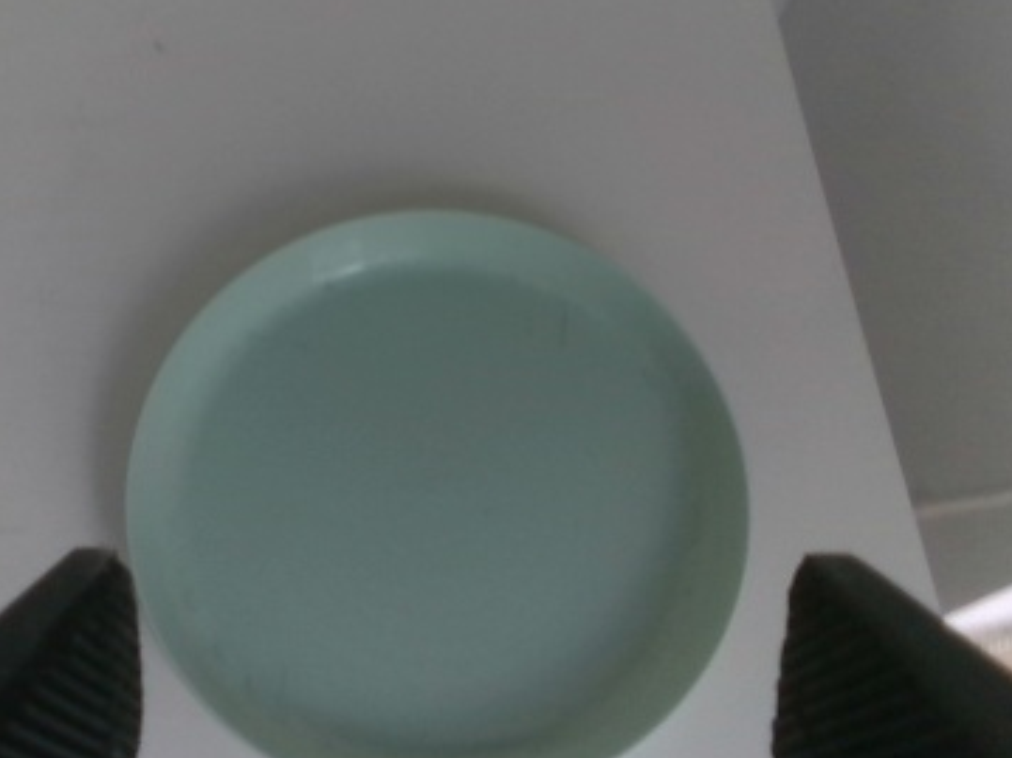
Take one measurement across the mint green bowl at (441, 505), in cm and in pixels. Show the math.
Actual size ~ 19.0 cm
Opposite edges: (128, 508), (748, 508)
Size in the image = 748 - 128 = 620 px
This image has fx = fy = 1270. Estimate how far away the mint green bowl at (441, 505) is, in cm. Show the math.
Distance from the camera = focal length * actual size / size in the image = 1270 * 19.0 / 620 = 38.9 cm
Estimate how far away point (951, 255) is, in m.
0.658
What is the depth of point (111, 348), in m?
0.417
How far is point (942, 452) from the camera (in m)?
0.681
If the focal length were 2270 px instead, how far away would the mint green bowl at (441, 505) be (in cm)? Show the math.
Distance from the camera = focal length * actual size / size in the image = 2270 * 19.0 / 620 = 69.6 cm
